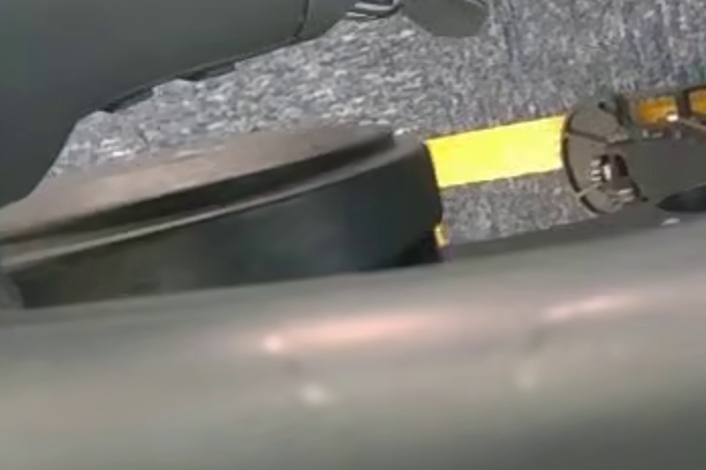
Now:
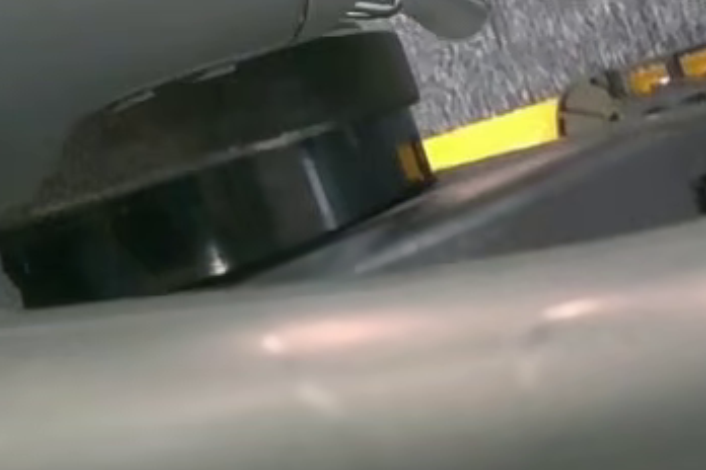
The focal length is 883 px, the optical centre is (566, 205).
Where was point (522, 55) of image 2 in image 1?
[532, 69]
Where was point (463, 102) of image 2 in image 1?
[469, 107]
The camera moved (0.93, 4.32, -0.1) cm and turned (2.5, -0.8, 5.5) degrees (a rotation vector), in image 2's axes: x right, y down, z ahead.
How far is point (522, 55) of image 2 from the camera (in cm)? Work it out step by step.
In image 1: (532, 69)
Lens distortion: small
With the camera's turn undone = (532, 69) rotated by (-2.5, 0.8, -5.5) degrees = (534, 111)
Parallax in y = 111 − 55 = 56 px
Pixels from centre = 111 − 205 = -94 px
Depth = (focal length × move down − pixels from centre × move ahead) / parallax = (883 × 4.32 − (-94) × (-0.1)) / 56 = (3814.56 − 9.4) / 56 = 3805.16 / 56 = 67.9 cm
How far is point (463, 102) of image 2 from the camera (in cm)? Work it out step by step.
In image 1: (469, 107)
Lens distortion: small
With the camera's turn undone = (469, 107) rotated by (-2.5, 0.8, -5.5) degrees = (475, 155)
Parallax in y = 155 − 102 = 53 px
Pixels from centre = 155 − 205 = -50 px
Depth = (focal length × move down − pixels from centre × move ahead) / parallax = (883 × 4.32 − (-50) × (-0.1)) / 53 = (3814.56 − 5) / 53 = 3809.56 / 53 = 71.9 cm
